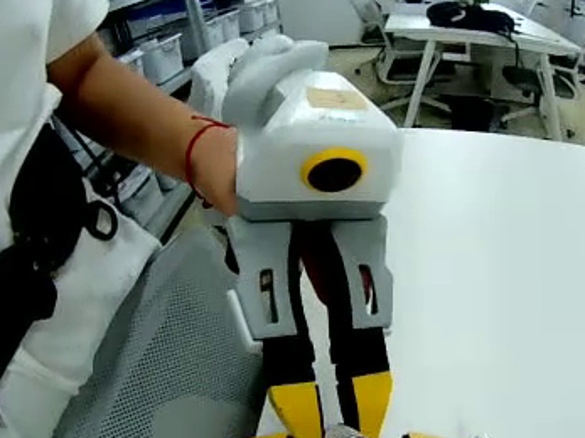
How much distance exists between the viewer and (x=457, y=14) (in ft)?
5.492

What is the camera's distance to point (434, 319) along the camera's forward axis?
1.195 feet

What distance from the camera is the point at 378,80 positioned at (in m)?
3.015

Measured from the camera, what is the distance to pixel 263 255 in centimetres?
17.4

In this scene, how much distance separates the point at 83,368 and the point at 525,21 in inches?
125.47

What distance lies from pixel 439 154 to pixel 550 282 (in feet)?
1.089

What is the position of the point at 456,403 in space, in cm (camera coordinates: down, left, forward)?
(17.8, -15.6, 28.4)

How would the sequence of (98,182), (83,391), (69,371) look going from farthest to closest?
(98,182) → (83,391) → (69,371)

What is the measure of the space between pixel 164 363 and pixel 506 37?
212.6cm

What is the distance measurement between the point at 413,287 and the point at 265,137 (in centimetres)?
32.7

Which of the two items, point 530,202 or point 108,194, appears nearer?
point 530,202

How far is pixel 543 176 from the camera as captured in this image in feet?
1.713

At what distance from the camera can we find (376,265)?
182 millimetres

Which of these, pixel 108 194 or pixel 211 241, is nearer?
pixel 211 241

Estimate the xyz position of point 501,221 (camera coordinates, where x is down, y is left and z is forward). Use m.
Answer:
(-0.004, -0.304, 0.458)

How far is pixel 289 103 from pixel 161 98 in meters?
0.181

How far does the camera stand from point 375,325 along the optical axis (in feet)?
0.548

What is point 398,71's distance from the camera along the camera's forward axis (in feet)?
7.076

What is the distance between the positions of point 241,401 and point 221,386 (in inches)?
1.16

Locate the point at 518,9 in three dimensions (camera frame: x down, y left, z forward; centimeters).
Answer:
(-255.1, -238.5, 294.1)

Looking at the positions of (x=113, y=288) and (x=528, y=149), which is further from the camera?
(x=528, y=149)

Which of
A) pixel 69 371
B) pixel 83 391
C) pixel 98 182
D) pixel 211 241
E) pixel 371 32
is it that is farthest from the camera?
pixel 371 32

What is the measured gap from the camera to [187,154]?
24.6cm
